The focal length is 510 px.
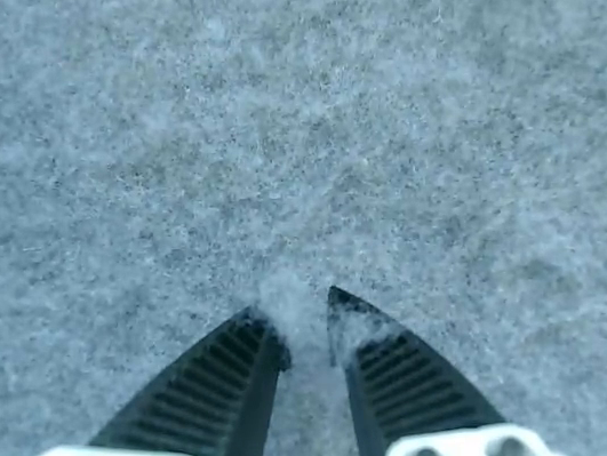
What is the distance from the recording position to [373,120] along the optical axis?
136mm

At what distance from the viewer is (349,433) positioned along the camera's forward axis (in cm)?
13.2

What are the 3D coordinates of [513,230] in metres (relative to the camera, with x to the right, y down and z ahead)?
(0.053, 0.001, 0.130)

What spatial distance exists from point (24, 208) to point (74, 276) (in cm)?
2.4

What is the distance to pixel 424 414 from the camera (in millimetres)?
89

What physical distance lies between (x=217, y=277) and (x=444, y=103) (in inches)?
2.96

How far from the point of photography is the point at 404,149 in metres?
0.134

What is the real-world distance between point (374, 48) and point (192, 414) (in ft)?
0.329

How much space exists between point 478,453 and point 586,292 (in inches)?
2.77

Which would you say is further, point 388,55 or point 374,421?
point 388,55

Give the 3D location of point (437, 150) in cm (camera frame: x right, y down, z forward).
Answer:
(3.5, -2.0, 13.3)

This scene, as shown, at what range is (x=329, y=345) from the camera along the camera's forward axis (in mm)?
132

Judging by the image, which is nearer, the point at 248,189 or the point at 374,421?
the point at 374,421

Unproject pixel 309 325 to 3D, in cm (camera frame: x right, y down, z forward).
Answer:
(0.2, 2.5, 13.5)

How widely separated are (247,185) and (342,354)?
5.2 centimetres

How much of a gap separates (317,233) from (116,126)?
6.3 cm

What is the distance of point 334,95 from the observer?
13.8 cm

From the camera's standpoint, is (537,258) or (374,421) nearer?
(374,421)

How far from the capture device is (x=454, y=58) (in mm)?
134

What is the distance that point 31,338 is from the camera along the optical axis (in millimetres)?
144

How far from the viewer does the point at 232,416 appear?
0.300 ft
